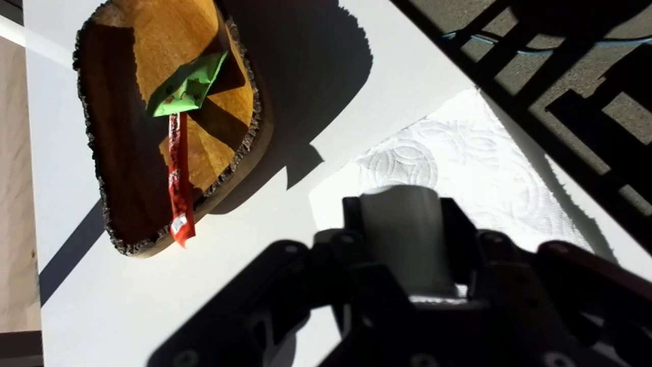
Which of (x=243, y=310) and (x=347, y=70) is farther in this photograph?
(x=347, y=70)

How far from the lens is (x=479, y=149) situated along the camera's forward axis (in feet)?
0.941

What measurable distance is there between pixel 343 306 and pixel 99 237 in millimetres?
537

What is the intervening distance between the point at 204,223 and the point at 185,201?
0.076m

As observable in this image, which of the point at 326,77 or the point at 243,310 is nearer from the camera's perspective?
the point at 243,310

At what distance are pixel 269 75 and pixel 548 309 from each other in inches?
15.85

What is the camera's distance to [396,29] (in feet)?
1.188

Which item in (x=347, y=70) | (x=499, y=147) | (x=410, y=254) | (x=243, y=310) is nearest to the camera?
(x=243, y=310)

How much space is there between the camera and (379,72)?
0.359 m

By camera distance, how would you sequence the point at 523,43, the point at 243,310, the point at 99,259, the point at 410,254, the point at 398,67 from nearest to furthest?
the point at 243,310 → the point at 410,254 → the point at 398,67 → the point at 99,259 → the point at 523,43

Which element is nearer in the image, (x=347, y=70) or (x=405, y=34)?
(x=405, y=34)

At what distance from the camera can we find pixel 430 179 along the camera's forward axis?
302 mm

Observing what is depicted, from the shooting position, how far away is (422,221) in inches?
5.99

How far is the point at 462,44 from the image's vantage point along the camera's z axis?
1234 millimetres

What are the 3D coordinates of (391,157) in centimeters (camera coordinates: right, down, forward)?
(5.4, -2.3, 31.9)

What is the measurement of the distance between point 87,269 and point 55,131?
12.60 inches

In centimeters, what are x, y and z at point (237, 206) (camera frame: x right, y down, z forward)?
(-10.1, 2.4, 41.0)

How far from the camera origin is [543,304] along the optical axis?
8.8 centimetres

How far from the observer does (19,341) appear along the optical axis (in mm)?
622

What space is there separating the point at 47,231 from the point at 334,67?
0.553m

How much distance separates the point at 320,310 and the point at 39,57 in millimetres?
902

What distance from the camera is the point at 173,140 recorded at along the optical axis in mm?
419

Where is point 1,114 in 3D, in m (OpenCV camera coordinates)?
(-2.270, -0.490, 2.594)
